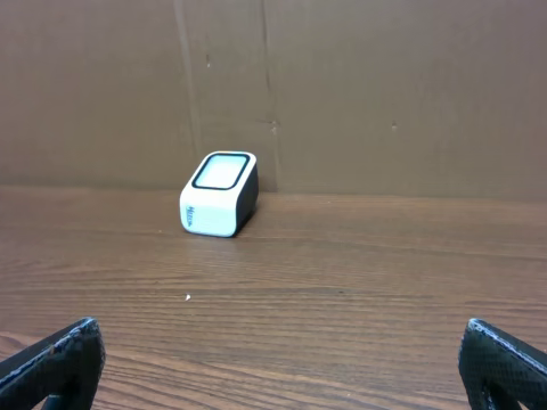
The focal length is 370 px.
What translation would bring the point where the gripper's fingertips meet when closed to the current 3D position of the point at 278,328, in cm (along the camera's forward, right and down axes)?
(26.6, 0.4, 8.6)

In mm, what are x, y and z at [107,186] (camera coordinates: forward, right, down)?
(768, -343, -39)

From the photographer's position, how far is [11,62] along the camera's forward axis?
0.706 meters

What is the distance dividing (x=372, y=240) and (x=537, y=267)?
0.188 meters

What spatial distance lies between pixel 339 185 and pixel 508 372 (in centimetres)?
57.0

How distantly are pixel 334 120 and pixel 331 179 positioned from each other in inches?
4.00

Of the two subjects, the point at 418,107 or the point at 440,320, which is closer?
the point at 440,320

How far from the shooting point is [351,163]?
2.015 feet

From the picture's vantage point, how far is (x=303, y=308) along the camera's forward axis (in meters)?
0.384

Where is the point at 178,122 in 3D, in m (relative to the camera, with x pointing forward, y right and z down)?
(0.667, -0.171, -0.149)

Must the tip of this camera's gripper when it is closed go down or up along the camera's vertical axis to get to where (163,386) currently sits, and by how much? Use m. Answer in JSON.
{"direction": "down", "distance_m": 0.118}

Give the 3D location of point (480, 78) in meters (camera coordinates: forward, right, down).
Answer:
(0.514, 0.293, -0.180)

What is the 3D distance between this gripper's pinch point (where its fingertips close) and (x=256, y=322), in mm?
288

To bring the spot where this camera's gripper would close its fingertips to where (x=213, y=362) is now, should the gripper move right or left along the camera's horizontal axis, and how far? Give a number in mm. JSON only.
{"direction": "left", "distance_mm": 54}

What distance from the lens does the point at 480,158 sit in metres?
0.558

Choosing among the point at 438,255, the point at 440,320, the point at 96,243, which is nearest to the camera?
the point at 440,320

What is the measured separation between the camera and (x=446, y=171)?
579mm

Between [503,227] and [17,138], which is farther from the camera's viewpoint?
[17,138]

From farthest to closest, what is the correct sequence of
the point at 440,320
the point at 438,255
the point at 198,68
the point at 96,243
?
1. the point at 198,68
2. the point at 96,243
3. the point at 438,255
4. the point at 440,320

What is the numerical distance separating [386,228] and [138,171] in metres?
0.487

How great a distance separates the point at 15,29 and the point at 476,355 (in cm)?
86.3

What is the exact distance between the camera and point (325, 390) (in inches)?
11.63

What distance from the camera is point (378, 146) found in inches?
23.26

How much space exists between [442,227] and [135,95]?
55.8 cm

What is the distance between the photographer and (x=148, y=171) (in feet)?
2.383

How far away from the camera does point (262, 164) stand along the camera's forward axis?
25.89 inches
